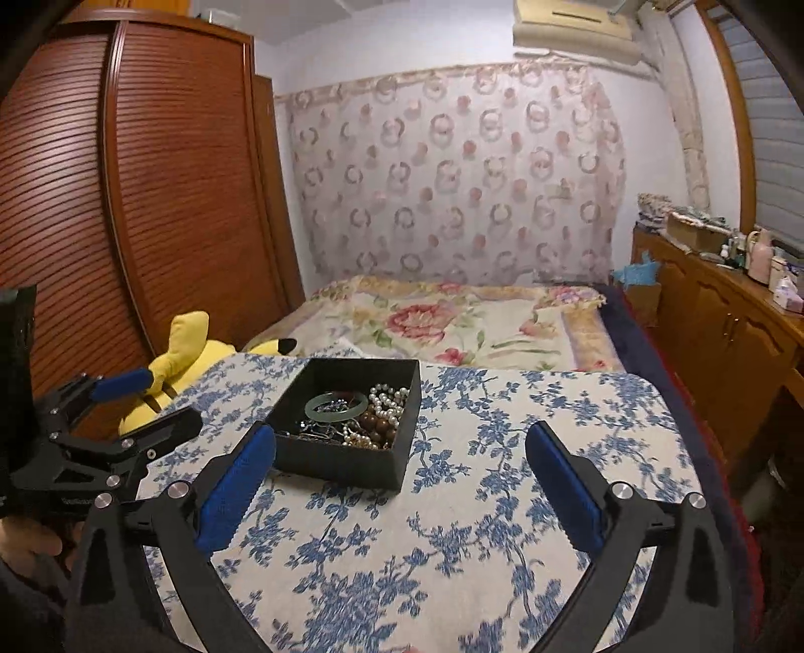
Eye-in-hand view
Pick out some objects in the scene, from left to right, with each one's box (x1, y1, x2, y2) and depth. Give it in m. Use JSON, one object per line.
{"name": "yellow plush toy", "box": [119, 311, 296, 436], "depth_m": 0.609}
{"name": "floral bedspread", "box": [140, 354, 699, 653], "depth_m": 0.183}
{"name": "floral bedspread", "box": [246, 276, 622, 371], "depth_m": 1.016}
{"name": "black square box", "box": [265, 358, 421, 492], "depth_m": 0.240}
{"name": "green jade bangle", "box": [305, 392, 369, 423], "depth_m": 0.315}
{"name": "white pearl necklace", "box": [342, 425, 380, 450], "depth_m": 0.288}
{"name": "white pearl necklace", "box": [368, 384, 409, 428], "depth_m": 0.322}
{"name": "blue plastic bag", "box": [612, 251, 660, 290], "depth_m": 1.324}
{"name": "cardboard box", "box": [616, 283, 661, 328], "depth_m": 1.325}

